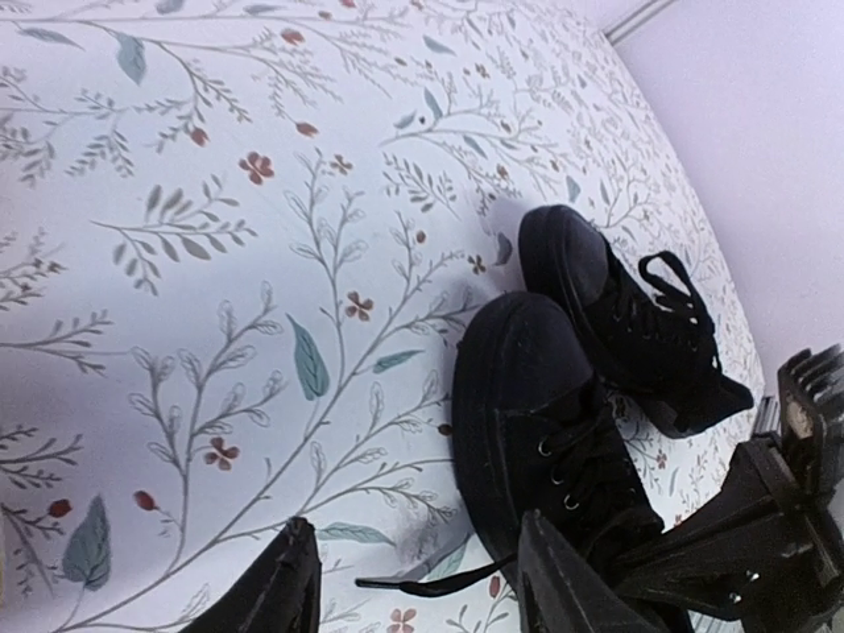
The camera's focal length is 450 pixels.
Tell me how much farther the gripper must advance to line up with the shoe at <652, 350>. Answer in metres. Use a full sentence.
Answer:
The remaining forward travel before the fingers are even with the shoe at <652, 350> is 0.162 m.
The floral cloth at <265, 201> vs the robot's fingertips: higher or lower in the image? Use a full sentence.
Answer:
In the image, the floral cloth at <265, 201> appears higher than the robot's fingertips.
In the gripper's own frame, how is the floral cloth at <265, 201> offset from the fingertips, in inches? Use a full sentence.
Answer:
Move 2.7 in to the left, 2.0 in up and 5.0 in forward.
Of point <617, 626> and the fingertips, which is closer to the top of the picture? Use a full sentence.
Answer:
The fingertips are nearer the top of the picture than point <617, 626>.
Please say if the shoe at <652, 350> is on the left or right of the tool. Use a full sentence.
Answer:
In this image, the shoe at <652, 350> sits on the gripper's right.
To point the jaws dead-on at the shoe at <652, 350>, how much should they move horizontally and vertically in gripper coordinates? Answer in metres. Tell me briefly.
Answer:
Shift 0.148 m to the right and 0.047 m down.
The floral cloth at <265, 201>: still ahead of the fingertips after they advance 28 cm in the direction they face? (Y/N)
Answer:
N
